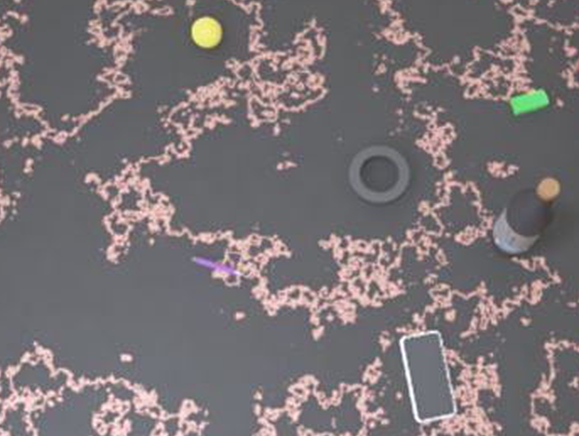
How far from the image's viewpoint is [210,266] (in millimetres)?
1477

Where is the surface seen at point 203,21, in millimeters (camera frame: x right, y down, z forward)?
(-167, -385, 1573)

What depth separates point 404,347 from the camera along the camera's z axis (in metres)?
1.41

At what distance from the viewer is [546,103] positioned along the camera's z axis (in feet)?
5.02

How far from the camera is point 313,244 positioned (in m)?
1.49

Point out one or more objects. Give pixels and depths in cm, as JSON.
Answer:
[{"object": "phone", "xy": [427, 376], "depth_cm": 139.7}]

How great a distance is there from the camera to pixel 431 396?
54.59 inches

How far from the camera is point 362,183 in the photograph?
58.70 inches

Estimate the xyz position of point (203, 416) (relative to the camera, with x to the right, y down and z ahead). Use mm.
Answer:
(-146, 342, 1409)

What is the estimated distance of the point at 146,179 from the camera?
154.1 cm

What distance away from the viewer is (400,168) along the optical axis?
1.50 metres
